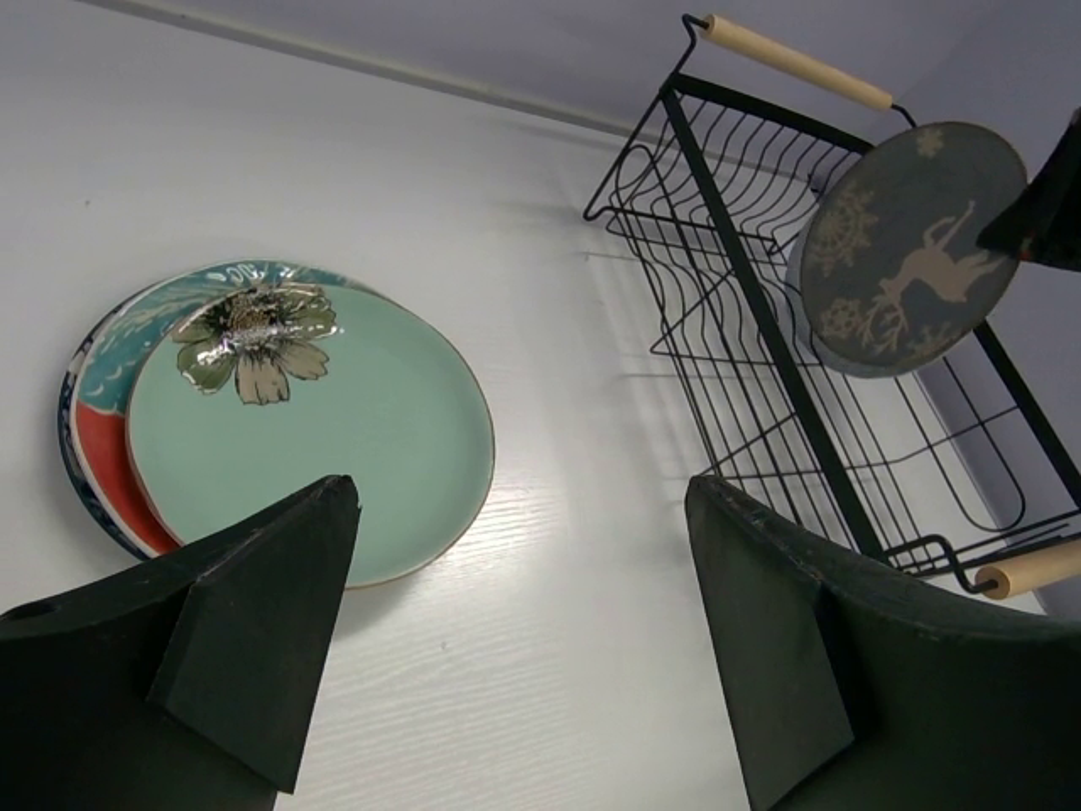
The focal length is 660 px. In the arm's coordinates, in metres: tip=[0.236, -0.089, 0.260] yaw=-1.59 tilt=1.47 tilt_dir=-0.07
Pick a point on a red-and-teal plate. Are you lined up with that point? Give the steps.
Red-and-teal plate: pixel (115, 490)
Going straight down, the gripper lands at: (315, 680)
Error right in the image ≈ -0.109 m
Error up in the image ≈ 0.068 m
Image right, in the arm's axes = (cos(yaw), sin(yaw)) = (cos(-1.59), sin(-1.59)) = (-0.019, -1.000)
Image up, in the arm's axes = (-sin(yaw), cos(yaw)) = (1.000, -0.019)
Move = error right × image right + error up × image up = -0.109 × (-0.019, -1.000) + 0.068 × (1.000, -0.019) = (0.070, 0.108) m
Target = tip + move = (0.236, -0.089) + (0.070, 0.108) = (0.306, 0.019) m
Length of the move = √(0.070² + 0.108²) = 0.129 m
Lined up (within 0.02 m)? 0.129 ≥ 0.02, so no
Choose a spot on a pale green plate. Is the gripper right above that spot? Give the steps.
Pale green plate: pixel (313, 448)
Going straight down, the gripper lands at: (315, 680)
Error right in the image ≈ -0.027 m
Error up in the image ≈ 0.113 m
Image right, in the arm's axes = (cos(yaw), sin(yaw)) = (cos(-1.59), sin(-1.59)) = (-0.019, -1.000)
Image up, in the arm's axes = (-sin(yaw), cos(yaw)) = (1.000, -0.019)
Move = error right × image right + error up × image up = -0.027 × (-0.019, -1.000) + 0.113 × (1.000, -0.019) = (0.114, 0.025) m
Target = tip + move = (0.236, -0.089) + (0.114, 0.025) = (0.350, -0.064) m
Length of the move = √(0.114² + 0.025²) = 0.117 m
Lined up (within 0.02 m)? 0.117 ≥ 0.02, so no
